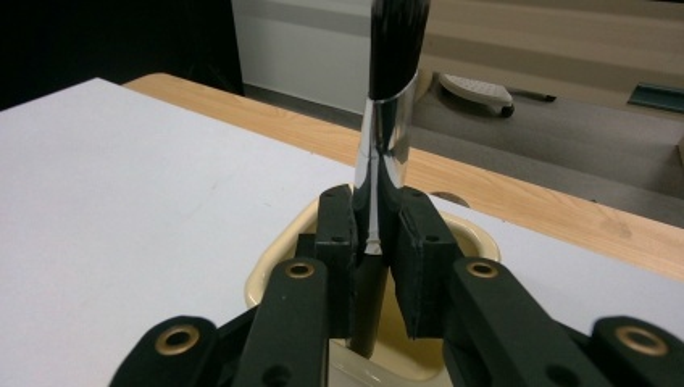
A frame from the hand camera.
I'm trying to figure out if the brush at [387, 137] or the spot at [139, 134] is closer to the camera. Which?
The brush at [387, 137]

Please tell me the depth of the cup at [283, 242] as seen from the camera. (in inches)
5.4 inches

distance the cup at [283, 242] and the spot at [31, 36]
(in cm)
133.0 centimetres

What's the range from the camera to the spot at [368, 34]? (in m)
1.352 metres

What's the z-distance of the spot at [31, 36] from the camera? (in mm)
1016 millimetres

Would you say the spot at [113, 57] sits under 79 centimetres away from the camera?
No

